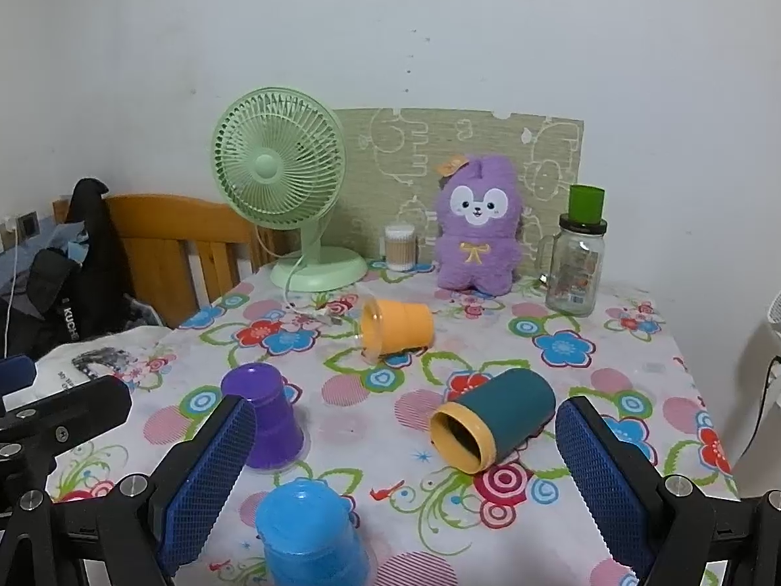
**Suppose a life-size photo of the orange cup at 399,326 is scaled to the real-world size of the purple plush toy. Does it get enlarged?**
yes

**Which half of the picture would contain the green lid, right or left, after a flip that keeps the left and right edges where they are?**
right

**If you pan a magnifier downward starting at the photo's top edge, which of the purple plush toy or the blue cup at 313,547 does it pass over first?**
the purple plush toy

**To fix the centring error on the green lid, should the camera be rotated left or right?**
right

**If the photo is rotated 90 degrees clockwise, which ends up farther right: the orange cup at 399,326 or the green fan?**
the green fan

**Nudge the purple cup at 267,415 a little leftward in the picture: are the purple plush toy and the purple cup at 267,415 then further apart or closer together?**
further apart

